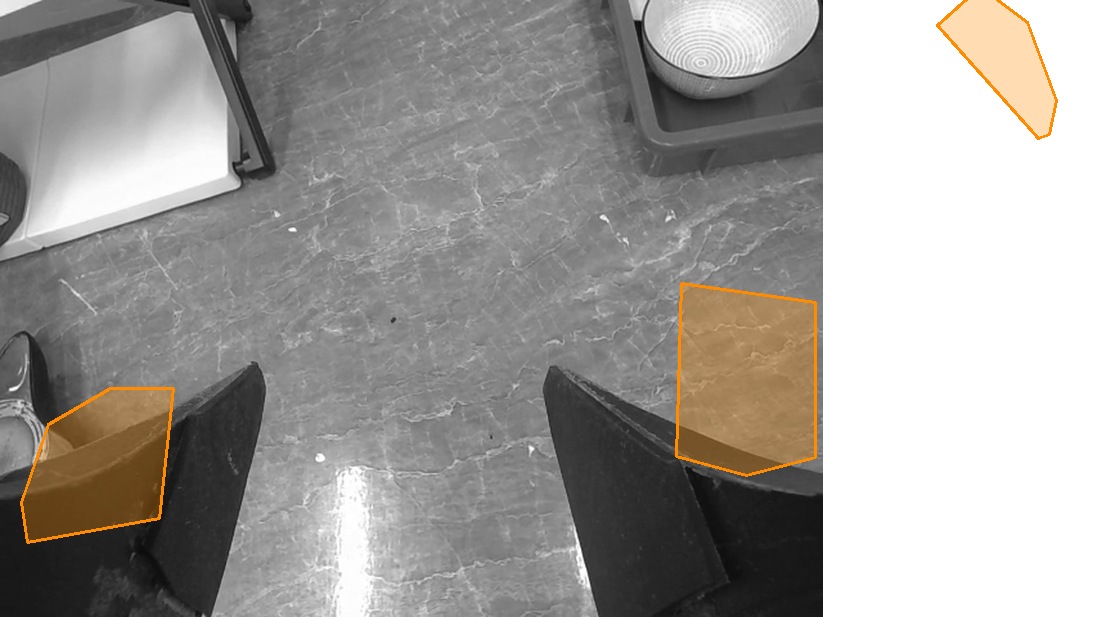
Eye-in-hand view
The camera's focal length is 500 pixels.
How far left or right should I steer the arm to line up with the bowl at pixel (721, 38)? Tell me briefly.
Laterally, the bowl at pixel (721, 38) lies away from the gripper tips by 24.2 centimeters right.
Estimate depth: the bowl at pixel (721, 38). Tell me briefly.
The camera sees the bowl at pixel (721, 38) at a depth of 37.9 centimeters.
